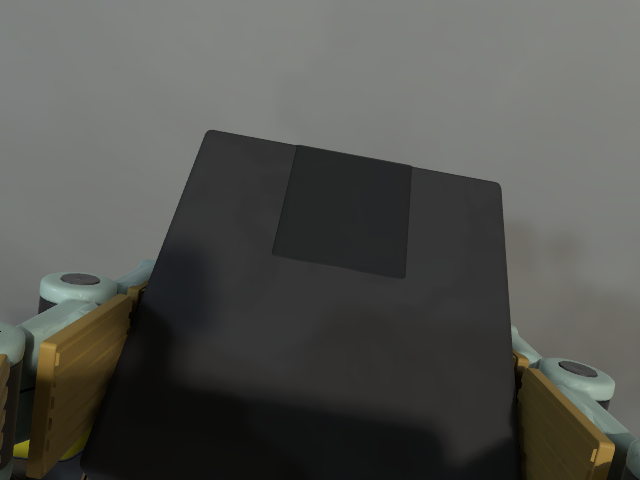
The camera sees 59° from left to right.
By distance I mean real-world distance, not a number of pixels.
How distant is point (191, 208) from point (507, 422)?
0.384ft

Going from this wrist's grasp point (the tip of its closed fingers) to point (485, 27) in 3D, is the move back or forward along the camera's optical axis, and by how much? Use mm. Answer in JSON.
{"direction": "forward", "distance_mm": 239}

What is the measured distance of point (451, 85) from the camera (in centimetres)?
48.4

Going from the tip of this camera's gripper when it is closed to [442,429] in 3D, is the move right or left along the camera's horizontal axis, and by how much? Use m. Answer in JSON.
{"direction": "right", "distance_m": 0.033}

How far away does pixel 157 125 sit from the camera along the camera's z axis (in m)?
0.576

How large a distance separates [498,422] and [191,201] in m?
0.117

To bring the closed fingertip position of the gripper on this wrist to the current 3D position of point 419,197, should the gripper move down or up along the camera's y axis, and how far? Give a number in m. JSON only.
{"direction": "up", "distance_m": 0.053}

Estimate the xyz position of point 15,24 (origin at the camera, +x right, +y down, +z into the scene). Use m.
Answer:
(-0.267, -0.189, 0.499)

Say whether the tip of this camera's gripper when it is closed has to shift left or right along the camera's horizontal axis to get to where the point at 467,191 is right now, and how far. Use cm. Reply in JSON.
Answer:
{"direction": "right", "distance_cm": 5.4}

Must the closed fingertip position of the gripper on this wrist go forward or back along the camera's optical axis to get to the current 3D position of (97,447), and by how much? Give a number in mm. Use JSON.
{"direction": "back", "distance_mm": 55}

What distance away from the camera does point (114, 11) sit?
0.473 meters

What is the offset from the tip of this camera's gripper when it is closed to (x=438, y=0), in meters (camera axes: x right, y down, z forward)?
(0.088, -0.216, 0.227)

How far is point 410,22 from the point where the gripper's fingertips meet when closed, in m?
0.328

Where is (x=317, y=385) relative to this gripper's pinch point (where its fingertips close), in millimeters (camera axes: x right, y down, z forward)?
(-1, 3, -39)

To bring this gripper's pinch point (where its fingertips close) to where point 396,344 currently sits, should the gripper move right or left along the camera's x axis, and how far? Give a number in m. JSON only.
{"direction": "right", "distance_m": 0.022}

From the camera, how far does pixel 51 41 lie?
0.508 metres

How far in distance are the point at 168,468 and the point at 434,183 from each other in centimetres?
13.0

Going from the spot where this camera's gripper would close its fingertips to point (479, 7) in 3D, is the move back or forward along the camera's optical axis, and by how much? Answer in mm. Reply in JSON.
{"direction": "forward", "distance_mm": 227}

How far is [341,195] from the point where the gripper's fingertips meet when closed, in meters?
0.054

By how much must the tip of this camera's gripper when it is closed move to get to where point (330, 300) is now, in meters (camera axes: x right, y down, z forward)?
(0.003, -0.019, -0.022)
